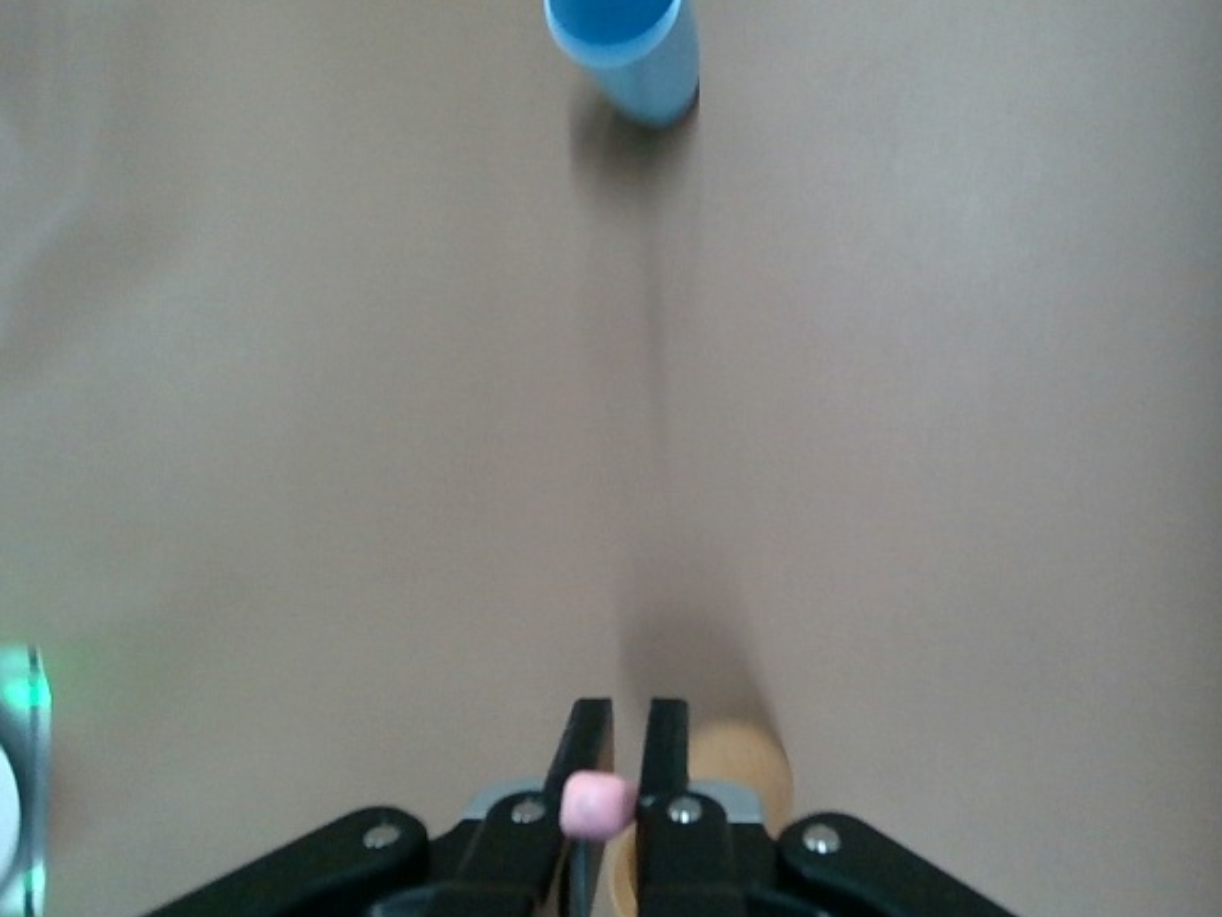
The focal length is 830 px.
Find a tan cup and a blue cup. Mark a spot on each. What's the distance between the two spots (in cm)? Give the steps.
Tan cup: at (728, 751), depth: about 47.3 cm
Blue cup: at (619, 5), depth: about 49.5 cm
Offset in the image plane: about 44.7 cm
Depth offset = 49.5 - 47.3 = 2.2 cm
Distance = sqrt(offset in the image plane^2 + depth offset^2) = sqrt(44.7^2 + 2.2^2) = 44.8 cm
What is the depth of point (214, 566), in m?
0.586
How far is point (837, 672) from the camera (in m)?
0.491
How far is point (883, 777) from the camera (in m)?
0.483
